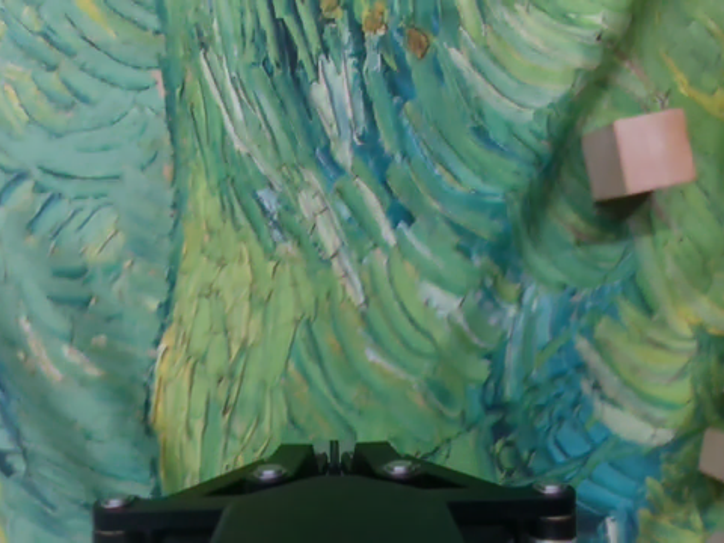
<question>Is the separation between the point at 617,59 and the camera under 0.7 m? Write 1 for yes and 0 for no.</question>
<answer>1</answer>
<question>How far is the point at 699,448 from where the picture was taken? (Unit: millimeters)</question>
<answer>The camera is 318 mm from the point at 699,448.</answer>
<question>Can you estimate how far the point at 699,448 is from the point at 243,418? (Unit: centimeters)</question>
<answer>They're about 20.8 cm apart.</answer>
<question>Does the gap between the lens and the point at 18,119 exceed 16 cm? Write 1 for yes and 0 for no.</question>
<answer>1</answer>
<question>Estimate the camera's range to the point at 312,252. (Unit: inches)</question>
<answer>Maybe 11.5 in.</answer>
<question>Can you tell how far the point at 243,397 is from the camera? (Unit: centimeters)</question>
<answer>Estimated at 28.8 cm.</answer>
